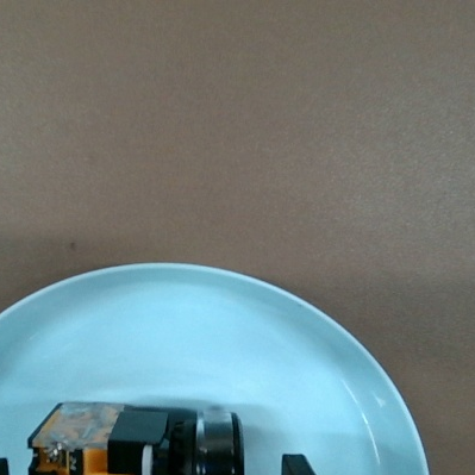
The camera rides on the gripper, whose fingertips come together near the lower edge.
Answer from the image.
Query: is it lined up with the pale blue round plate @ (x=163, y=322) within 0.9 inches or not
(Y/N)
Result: N
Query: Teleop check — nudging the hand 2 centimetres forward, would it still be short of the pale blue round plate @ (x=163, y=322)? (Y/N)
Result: N
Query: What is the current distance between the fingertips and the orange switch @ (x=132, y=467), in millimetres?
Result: 27 millimetres
